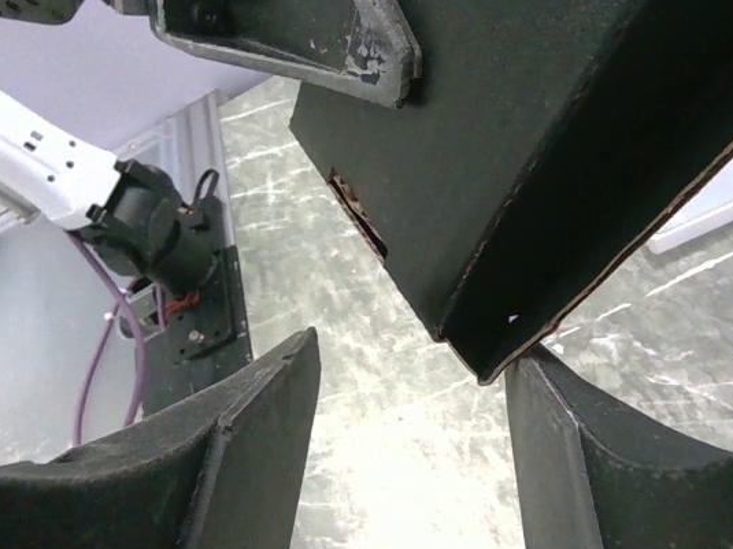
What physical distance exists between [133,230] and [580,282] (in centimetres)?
47.3

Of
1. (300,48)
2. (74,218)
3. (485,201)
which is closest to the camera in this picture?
(485,201)

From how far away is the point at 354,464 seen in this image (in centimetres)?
46.9

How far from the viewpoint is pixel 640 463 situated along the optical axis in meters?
0.06

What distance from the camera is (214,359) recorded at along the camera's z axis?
582mm

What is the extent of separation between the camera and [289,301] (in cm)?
58.2

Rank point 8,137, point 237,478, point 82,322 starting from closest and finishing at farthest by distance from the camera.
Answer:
point 237,478 → point 8,137 → point 82,322

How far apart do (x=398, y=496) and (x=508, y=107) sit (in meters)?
0.39

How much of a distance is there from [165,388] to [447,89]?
1.764 feet

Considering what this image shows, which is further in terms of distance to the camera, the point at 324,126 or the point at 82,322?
the point at 82,322

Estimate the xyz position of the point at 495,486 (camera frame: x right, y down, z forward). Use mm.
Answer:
(91, 149, 411)

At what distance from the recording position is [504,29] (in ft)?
0.33

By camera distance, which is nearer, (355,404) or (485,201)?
(485,201)

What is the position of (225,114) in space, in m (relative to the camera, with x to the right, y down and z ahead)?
(-0.180, -0.207, 0.792)

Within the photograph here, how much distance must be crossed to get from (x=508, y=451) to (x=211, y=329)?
0.32m

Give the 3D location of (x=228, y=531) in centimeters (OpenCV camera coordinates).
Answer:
(-1.9, 3.6, 8.6)

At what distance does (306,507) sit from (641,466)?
44.9 centimetres

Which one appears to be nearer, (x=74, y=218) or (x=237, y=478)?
(x=237, y=478)

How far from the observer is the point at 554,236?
11.5 cm

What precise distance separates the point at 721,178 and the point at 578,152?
0.40 m

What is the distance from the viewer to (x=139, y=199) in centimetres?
53.1

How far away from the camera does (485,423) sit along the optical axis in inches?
17.16

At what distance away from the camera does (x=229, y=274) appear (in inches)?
24.86
